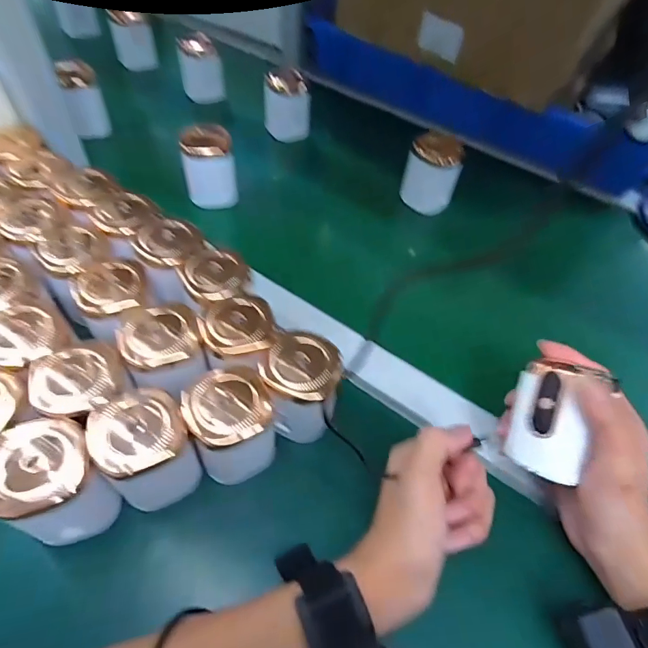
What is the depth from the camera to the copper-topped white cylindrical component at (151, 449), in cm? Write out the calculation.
Edge pixels: (119, 397), (169, 505)
Actual span parallel to the image plane ≈ 8.3 cm
Span in the image = √((169 − 119)² + (505 − 397)²) = 119 px
Focal length ≈ 440 px
Depth = focal length × actual span / span in the image = 440 × 8.3 / 119 = 30.7 cm
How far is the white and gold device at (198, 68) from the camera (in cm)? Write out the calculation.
Edge pixels: (195, 31), (208, 104)
Actual span parallel to the image plane ≈ 11.3 cm
Span in the image = √((208 − 195)² + (104 − 31)²) = 74 px
Depth = focal length × actual span / span in the image = 440 × 11.3 / 74 = 67.2 cm
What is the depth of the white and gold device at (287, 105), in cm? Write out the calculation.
Edge pixels: (287, 68), (287, 143)
Actual span parallel to the image plane ≈ 10.4 cm
Span in the image = 143 − 68 = 75 px
Depth = focal length × actual span / span in the image = 440 × 10.4 / 75 = 61.0 cm
